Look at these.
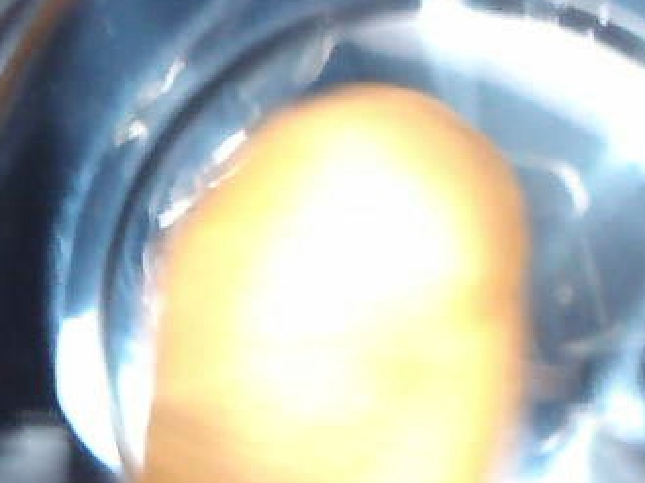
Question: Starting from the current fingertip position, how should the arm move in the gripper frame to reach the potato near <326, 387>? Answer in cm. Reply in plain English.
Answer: You'd move 0.0 centimetres to the left, 1.7 centimetres up and 1.5 centimetres back.

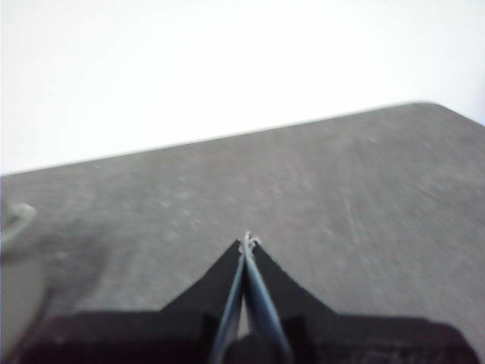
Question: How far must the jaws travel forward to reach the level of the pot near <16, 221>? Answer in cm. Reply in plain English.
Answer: Around 17.2 centimetres to go.

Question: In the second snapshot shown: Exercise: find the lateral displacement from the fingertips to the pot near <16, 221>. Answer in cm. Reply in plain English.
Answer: Just about 21.8 centimetres to the left.

